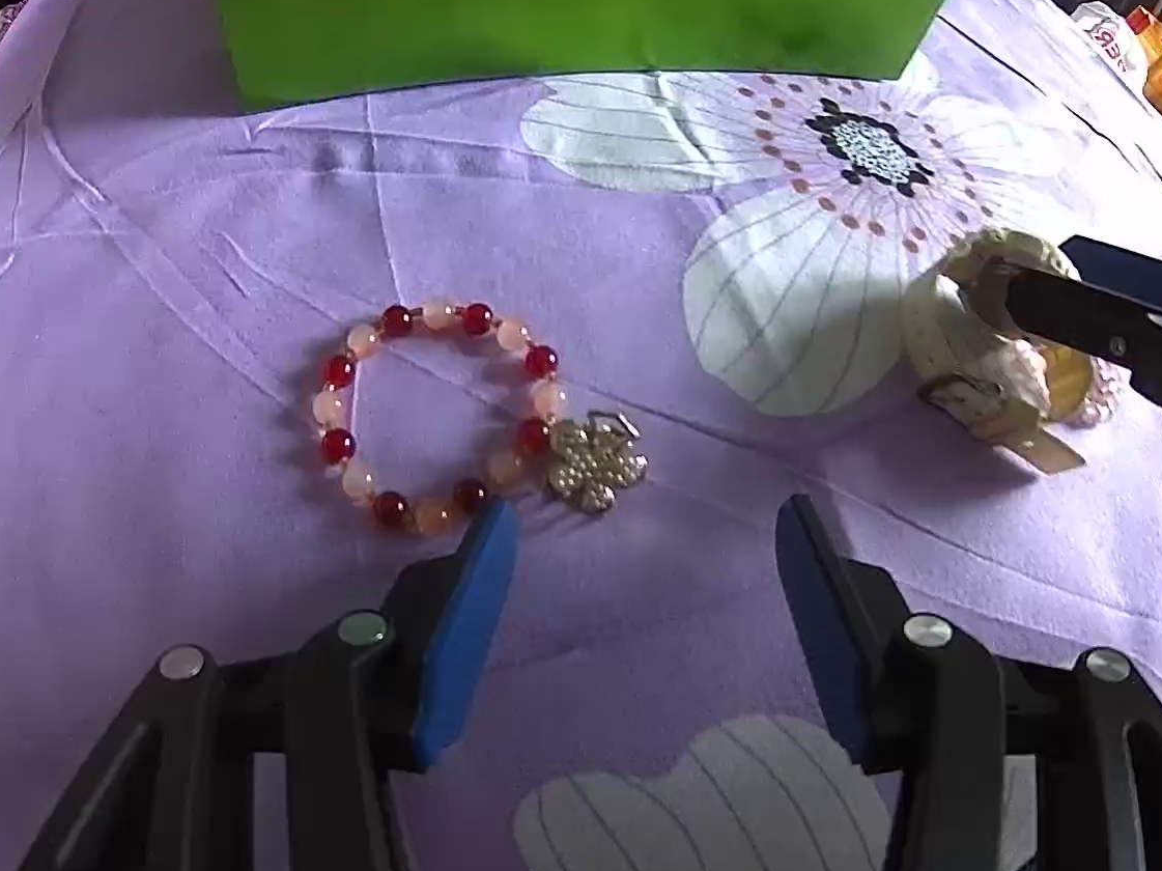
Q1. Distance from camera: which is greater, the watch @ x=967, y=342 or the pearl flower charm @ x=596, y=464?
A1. the watch

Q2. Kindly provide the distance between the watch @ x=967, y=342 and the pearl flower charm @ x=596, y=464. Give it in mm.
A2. 110 mm

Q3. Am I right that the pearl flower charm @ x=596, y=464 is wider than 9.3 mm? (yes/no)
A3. yes

